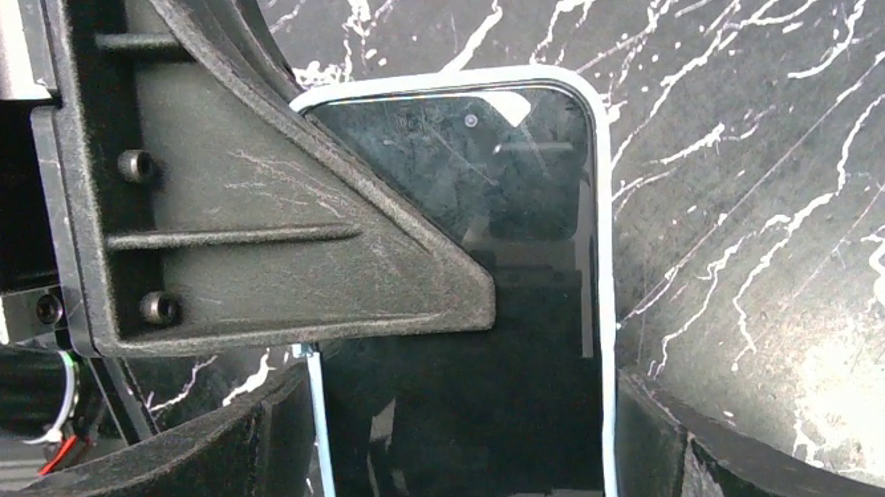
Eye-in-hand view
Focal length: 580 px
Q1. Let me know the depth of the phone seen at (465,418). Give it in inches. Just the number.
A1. 5.5

